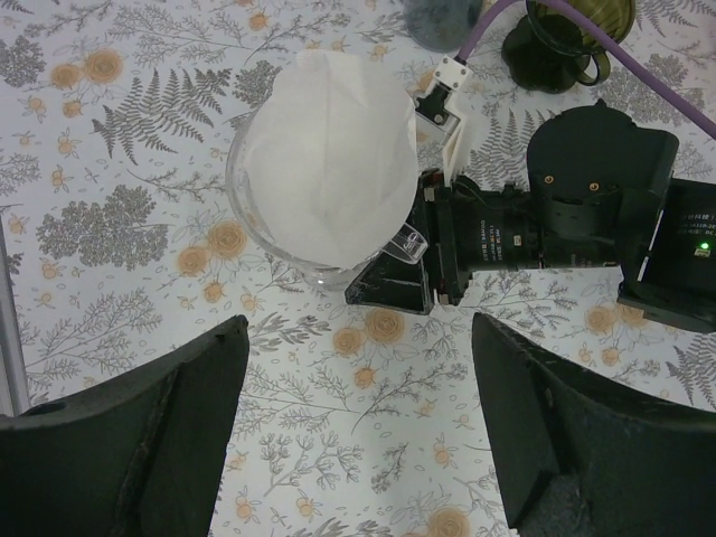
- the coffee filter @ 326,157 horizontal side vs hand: left
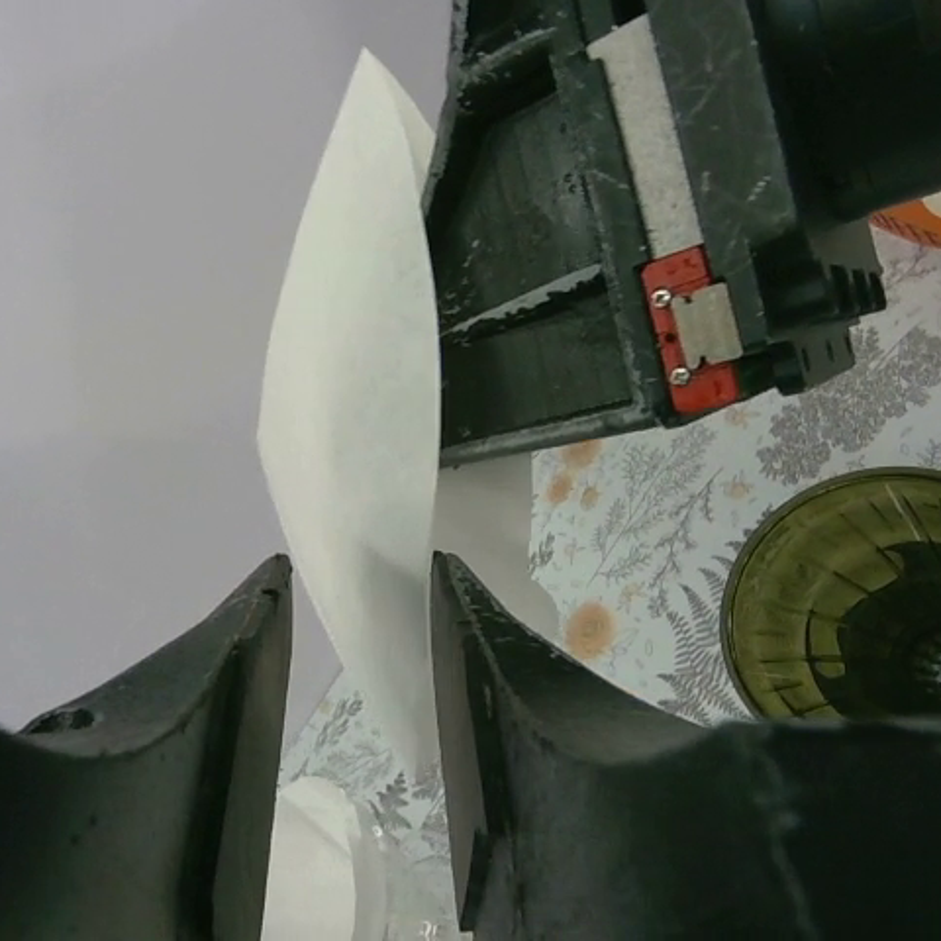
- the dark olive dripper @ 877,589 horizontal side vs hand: right
